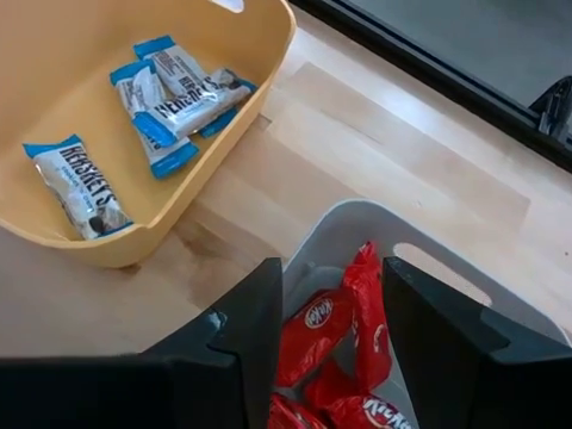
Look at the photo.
Is the gripper going to be short of the grey basket at (359, 222) even after moving 20 centimetres in the direction it points?
no
Quick one: fingertip distance to the red candy bar at (314, 331) in cm? No need to be exact. Leave out the unit.
11
Operator question: is the grey basket at (359, 222) to the gripper's left in this view?
no
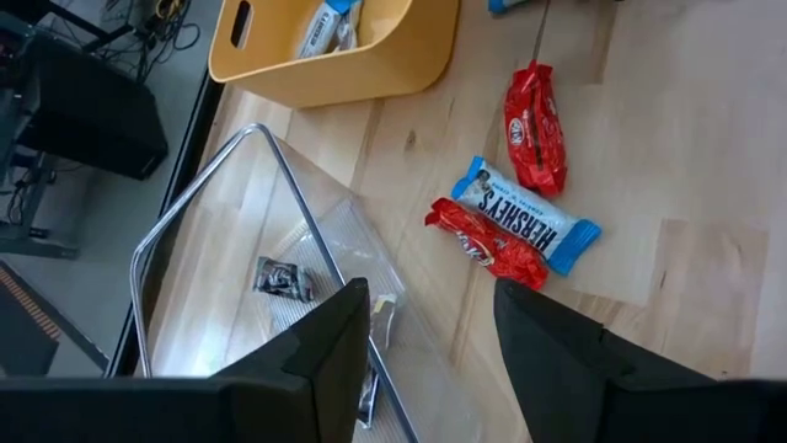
Is the gripper going to be short of the red candy at (509, 257) even after moving 23 centimetres in the direction it points?
no
Operator question: is the red candy at (509, 257) to the gripper's left in this view?
no
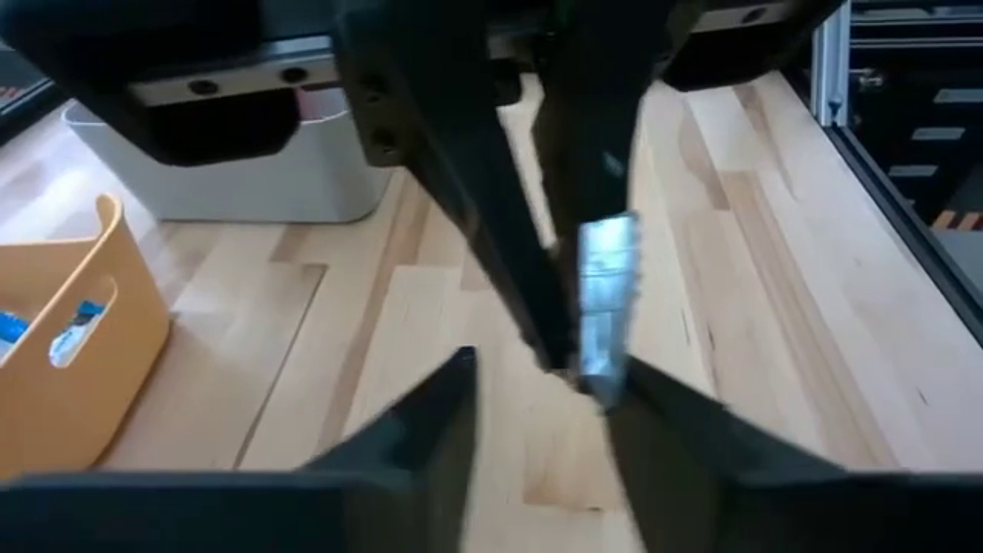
Is the gripper going to be short of the orange bin at (66, 401) even after moving 20 centimetres in the direction it points?
no
Operator question: is the orange bin at (66, 401) to the gripper's left in this view?
yes
